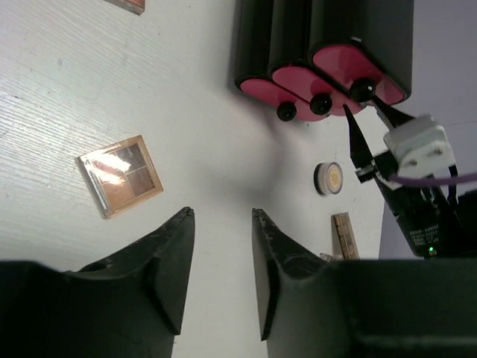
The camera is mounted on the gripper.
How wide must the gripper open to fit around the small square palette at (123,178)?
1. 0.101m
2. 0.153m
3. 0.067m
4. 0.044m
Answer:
3
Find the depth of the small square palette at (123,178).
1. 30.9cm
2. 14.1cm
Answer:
1
